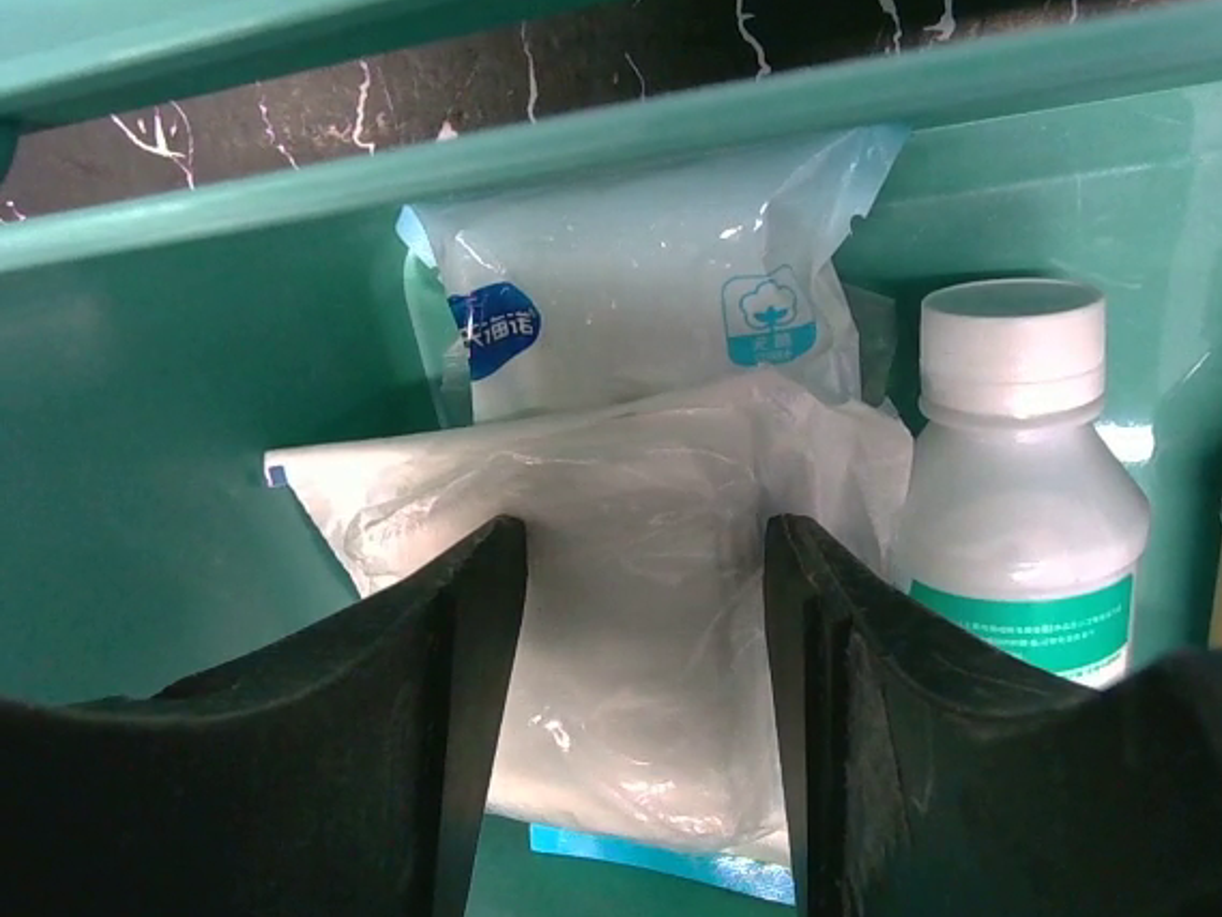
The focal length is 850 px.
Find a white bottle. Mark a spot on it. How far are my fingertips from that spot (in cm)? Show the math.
Where the fingertips would meet: pixel (642, 530), depth ≈ 14.9 cm
White bottle: pixel (1023, 529), depth ≈ 13.3 cm
Forward = object depth − fingertip depth = 13.3 − 14.9 = -1.6 cm
Right of the fingertips ≈ 6.1 cm
Down from the fingertips ≈ -0.2 cm
Total distance = √(forward² + right² + down²) = √((-1.6)² + 6.1² + (-0.2)²) = 6.3 cm
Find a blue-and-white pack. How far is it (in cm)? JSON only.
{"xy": [617, 288], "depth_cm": 13.1}
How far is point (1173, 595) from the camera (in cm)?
17.2
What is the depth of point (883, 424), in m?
0.137
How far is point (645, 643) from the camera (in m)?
0.143
